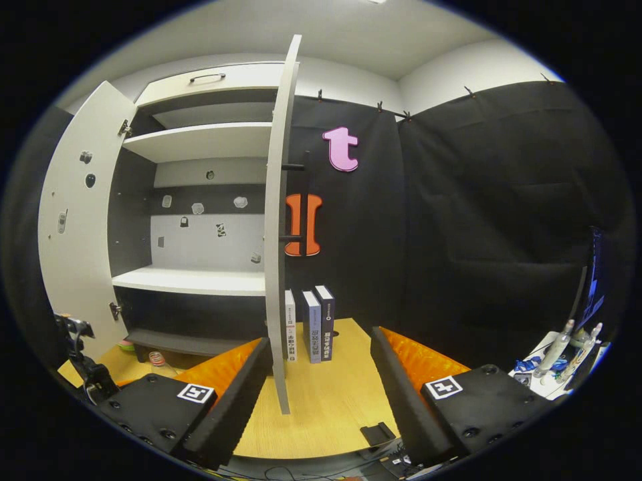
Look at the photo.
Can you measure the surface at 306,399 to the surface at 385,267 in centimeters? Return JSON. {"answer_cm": 84.4}
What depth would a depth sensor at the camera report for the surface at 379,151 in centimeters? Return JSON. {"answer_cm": 111.6}
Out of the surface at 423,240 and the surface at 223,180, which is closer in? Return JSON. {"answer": "surface at 223,180"}
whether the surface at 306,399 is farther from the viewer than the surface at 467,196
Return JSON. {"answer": false}
